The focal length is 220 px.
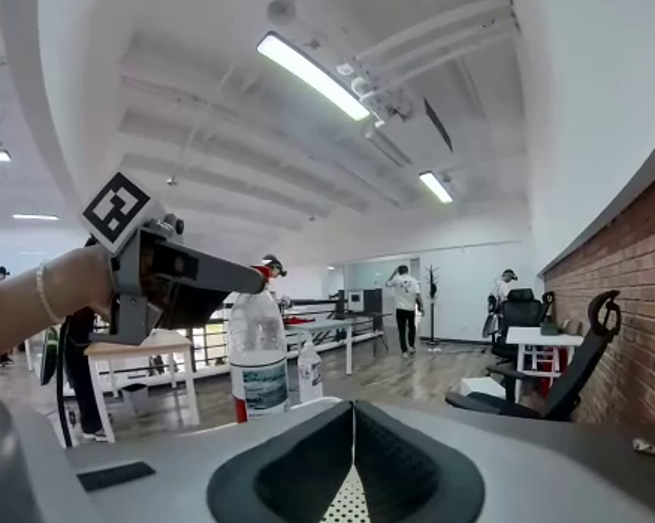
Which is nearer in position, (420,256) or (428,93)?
(428,93)

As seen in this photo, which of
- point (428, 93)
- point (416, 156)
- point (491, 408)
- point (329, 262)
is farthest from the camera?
point (329, 262)

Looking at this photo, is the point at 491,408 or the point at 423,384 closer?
the point at 491,408

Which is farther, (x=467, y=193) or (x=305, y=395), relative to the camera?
(x=467, y=193)

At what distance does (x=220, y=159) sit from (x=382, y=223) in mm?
4022

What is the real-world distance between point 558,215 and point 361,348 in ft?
13.291

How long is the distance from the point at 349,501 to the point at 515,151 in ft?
13.376

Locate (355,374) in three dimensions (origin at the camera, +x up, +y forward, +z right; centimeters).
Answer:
(-162.2, 296.8, 37.7)

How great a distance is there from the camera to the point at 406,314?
12.756ft

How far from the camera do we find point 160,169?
149.36 inches

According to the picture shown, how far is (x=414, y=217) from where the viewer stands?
5.246 metres

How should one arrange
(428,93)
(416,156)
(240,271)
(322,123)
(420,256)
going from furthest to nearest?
1. (420,256)
2. (322,123)
3. (416,156)
4. (428,93)
5. (240,271)

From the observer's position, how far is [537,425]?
1.101ft

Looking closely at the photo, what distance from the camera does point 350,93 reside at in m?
1.877

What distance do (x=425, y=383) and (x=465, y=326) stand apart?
7.779ft

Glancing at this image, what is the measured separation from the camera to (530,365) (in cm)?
171.8

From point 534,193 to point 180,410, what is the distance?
16.891 feet

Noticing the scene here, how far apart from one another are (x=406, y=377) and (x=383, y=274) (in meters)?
3.119

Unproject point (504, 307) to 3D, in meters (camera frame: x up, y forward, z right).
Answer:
(-0.548, 2.394, 2.322)

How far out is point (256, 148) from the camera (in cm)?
380.6

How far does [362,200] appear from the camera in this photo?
591.3 cm

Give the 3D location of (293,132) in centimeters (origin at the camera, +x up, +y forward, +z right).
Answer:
(194.9, 324.3, -53.0)

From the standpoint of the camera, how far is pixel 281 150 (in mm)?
3852
